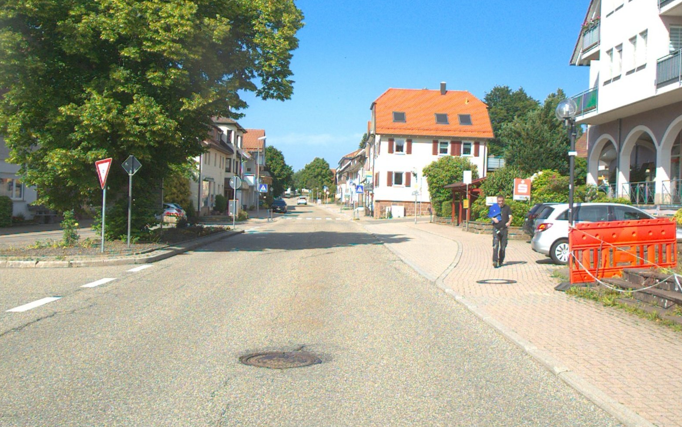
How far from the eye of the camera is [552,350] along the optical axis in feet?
24.6

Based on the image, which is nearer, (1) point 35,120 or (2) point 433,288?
(2) point 433,288

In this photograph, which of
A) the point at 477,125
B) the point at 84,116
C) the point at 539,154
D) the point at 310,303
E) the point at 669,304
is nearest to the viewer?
the point at 669,304

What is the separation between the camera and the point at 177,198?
2198 inches

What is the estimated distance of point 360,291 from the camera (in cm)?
1278

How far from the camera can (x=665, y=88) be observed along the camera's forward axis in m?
25.5

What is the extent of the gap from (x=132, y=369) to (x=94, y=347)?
40.7 inches

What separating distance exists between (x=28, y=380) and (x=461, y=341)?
460 centimetres

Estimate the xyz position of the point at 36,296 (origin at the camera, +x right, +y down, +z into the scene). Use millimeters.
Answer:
(-5169, 1335, 11943)

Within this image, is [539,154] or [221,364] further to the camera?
[539,154]

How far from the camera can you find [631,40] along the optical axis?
28508 millimetres

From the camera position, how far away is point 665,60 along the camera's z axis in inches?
1025

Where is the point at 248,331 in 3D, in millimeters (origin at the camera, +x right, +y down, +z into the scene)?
(-1143, 1383, 8665)

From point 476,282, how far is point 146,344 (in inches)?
326

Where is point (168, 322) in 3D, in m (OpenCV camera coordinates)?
(-2.28, 1.37, 9.31)

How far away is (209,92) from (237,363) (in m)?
13.6

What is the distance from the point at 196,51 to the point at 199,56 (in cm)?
370

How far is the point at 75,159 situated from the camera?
1901 centimetres

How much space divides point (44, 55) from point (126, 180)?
13.7 ft

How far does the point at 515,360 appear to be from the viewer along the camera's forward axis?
7.05 meters

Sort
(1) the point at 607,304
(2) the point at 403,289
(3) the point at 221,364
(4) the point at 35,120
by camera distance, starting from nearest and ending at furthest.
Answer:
(3) the point at 221,364 < (1) the point at 607,304 < (2) the point at 403,289 < (4) the point at 35,120

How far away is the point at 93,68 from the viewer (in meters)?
21.5

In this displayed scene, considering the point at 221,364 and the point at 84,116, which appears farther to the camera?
the point at 84,116
